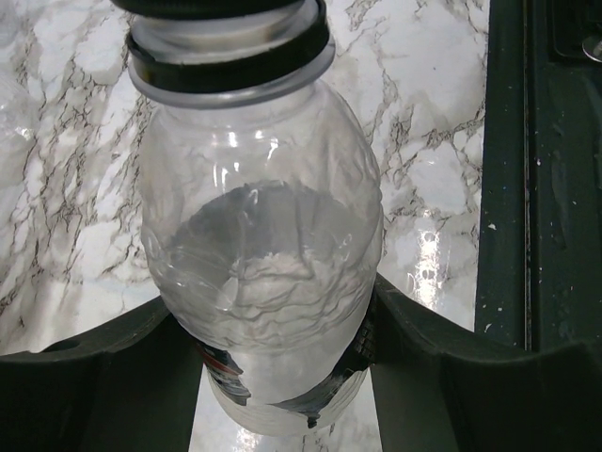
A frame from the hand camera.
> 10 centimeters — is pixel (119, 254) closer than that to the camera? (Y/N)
N.
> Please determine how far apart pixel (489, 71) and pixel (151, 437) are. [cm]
Just about 33.8 centimeters.
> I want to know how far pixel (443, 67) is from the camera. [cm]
Maybe 30.0 centimeters.
